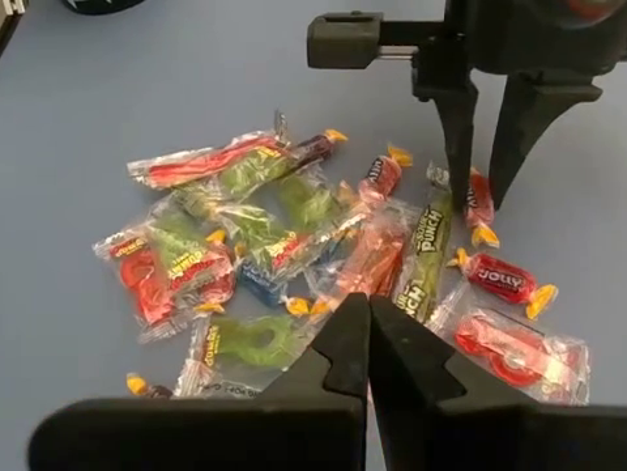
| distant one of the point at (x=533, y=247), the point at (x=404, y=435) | the point at (x=533, y=247) |
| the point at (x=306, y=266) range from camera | 22.3 cm |
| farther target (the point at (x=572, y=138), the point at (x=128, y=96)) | the point at (x=128, y=96) |
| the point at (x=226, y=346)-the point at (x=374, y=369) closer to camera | the point at (x=374, y=369) |
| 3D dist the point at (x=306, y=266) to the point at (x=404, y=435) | 15.3 cm |
